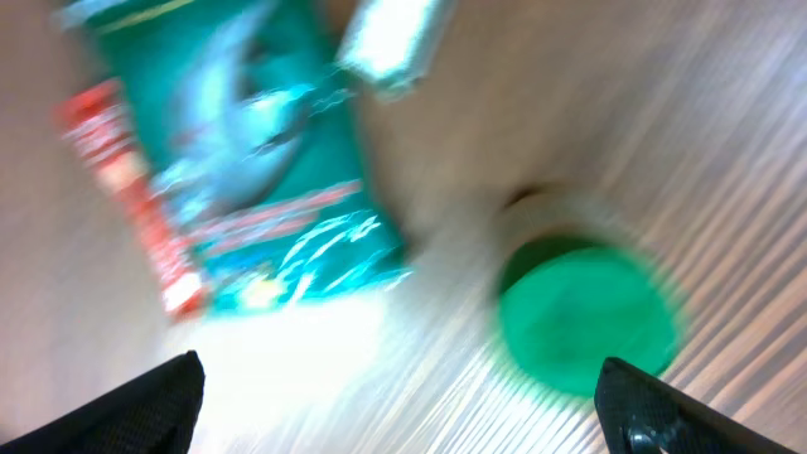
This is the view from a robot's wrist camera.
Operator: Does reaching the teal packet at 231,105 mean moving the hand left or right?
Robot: Left.
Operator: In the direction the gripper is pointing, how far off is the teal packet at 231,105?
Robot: 5.8 in.
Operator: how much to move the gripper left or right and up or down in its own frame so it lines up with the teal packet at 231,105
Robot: 3.5 in to the left, 1.6 in up.
